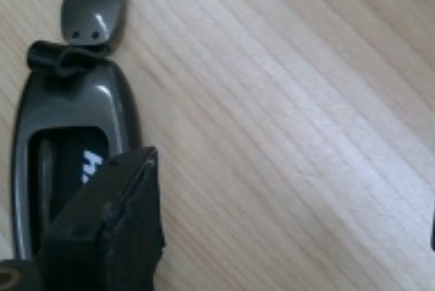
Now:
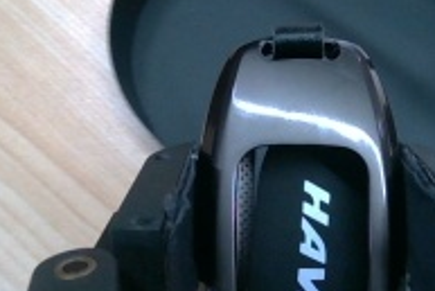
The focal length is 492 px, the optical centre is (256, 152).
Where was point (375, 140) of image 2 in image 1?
moved
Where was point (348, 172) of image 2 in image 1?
moved
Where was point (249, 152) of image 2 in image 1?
moved
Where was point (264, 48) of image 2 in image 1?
moved
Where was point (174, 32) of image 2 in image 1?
out of view
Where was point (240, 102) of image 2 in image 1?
moved
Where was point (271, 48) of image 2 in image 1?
moved
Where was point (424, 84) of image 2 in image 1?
out of view
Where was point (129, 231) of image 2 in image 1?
on the gripper
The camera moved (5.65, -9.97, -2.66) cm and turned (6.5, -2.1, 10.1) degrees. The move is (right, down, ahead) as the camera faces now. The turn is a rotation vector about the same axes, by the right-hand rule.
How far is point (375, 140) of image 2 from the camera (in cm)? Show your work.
Match in image 1: it moved, so can't triangulate
Estimated depth ≈ 8.8 cm
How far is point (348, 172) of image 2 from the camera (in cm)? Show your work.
Match in image 1: it moved, so can't triangulate
Estimated depth ≈ 8.8 cm
